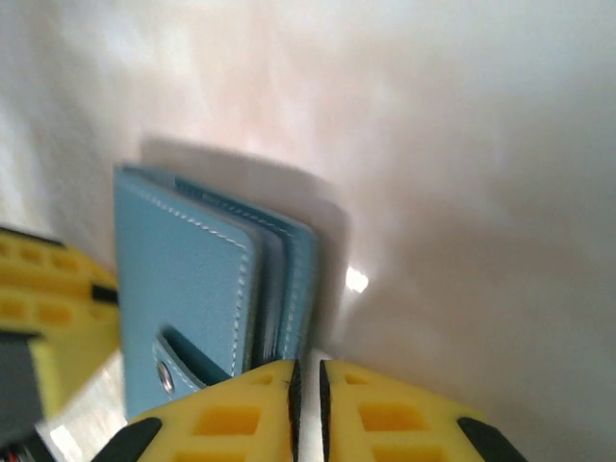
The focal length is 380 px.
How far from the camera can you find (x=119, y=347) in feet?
0.476

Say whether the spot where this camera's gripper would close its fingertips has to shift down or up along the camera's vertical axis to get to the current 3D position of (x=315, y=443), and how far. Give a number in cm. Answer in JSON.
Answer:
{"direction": "down", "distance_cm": 2.6}

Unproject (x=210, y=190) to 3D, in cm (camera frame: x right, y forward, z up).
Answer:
(-2.7, 10.5, 1.2)

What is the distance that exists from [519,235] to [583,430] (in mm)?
37

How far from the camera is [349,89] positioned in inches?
3.15

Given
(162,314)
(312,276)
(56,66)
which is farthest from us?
(56,66)

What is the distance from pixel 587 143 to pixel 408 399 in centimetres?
5.2

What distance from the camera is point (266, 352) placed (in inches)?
3.55

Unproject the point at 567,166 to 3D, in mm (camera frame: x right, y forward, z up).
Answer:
(42, 60, 11)

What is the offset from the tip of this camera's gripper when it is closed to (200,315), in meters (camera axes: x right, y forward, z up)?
(-0.028, 0.003, 0.015)

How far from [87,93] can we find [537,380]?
0.555 ft

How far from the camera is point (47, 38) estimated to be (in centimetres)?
15.3

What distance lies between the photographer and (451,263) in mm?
75

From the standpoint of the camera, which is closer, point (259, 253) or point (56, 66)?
point (259, 253)

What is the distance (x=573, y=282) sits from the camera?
6.3 cm

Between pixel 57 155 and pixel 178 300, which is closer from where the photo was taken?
pixel 178 300

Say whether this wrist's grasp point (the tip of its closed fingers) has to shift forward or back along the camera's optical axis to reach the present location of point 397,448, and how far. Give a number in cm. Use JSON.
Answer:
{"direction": "back", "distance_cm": 3.6}

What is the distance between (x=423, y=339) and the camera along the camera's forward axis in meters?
0.083

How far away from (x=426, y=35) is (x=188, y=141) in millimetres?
75

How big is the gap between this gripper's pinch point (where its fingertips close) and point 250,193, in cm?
5.1

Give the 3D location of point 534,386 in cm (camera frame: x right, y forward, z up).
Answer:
(4.3, 7.1, -2.9)

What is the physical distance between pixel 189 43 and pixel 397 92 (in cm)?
6.5

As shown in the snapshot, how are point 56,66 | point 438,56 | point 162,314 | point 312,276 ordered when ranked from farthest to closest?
1. point 56,66
2. point 162,314
3. point 312,276
4. point 438,56

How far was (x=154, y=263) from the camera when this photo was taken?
10.9cm

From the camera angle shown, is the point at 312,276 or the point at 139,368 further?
the point at 139,368

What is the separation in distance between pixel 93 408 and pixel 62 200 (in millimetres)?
125

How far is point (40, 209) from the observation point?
20.0 cm
